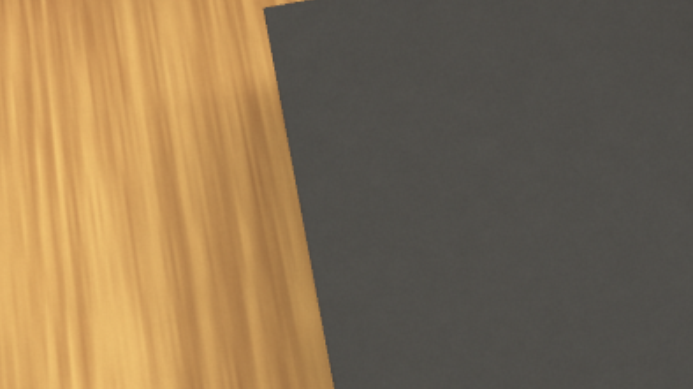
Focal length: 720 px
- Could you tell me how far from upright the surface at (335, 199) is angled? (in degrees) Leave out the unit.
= 90
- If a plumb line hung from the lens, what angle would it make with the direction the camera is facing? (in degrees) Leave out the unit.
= 13
